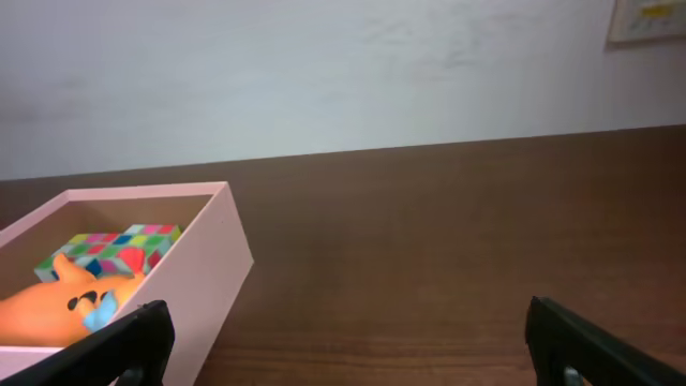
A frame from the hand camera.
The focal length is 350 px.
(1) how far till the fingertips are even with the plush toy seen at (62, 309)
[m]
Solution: 0.135 meters
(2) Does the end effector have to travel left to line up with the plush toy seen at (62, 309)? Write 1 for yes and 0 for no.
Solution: 1
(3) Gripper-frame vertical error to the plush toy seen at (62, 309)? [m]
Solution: down: 0.126 meters
